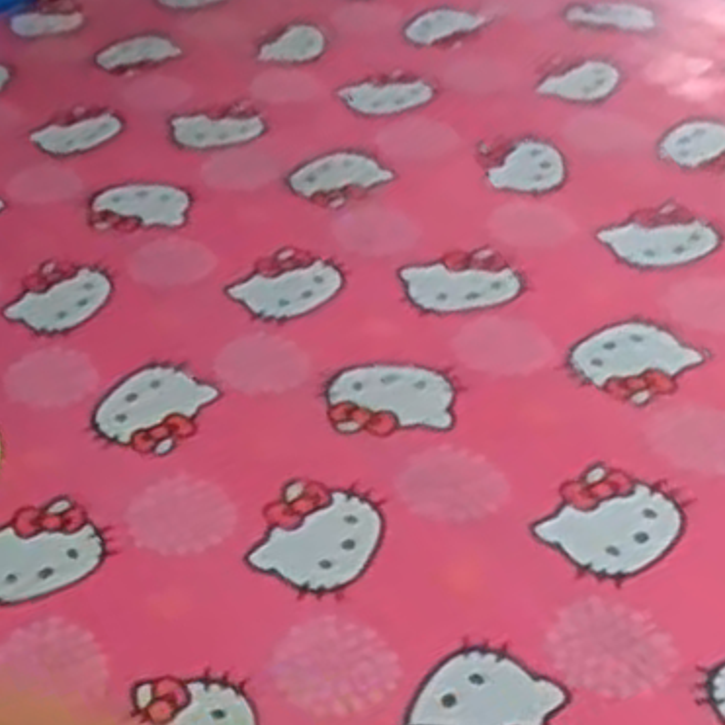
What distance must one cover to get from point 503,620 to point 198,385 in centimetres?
26.8

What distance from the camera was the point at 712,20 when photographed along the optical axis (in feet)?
4.365

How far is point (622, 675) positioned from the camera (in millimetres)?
709

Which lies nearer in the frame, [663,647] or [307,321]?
[663,647]

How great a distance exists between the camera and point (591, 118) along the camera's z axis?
1192 millimetres

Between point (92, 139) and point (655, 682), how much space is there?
685mm

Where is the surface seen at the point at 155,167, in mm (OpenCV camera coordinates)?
(-169, -159, 1123)

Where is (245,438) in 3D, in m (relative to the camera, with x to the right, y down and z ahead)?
(-0.074, 0.048, 0.862)

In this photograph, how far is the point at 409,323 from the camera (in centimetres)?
95.5

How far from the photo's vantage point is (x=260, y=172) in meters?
1.132

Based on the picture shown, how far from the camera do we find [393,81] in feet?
4.077

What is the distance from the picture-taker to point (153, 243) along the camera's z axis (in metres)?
1.048

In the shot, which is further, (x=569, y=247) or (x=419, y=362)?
(x=569, y=247)

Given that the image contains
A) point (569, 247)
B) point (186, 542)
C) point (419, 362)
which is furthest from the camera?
point (569, 247)

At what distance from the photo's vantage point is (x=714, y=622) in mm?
731

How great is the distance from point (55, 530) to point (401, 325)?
0.940ft

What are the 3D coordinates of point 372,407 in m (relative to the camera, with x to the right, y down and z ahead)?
(0.006, 0.029, 0.881)

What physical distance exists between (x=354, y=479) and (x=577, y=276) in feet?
0.869

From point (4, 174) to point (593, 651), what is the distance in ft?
2.074

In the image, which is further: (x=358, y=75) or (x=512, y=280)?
(x=358, y=75)

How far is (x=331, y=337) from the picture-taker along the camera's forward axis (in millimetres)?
943

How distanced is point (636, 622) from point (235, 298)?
38.6cm

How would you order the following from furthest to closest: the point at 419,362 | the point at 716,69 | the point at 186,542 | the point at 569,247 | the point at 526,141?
the point at 716,69 > the point at 526,141 > the point at 569,247 > the point at 419,362 > the point at 186,542
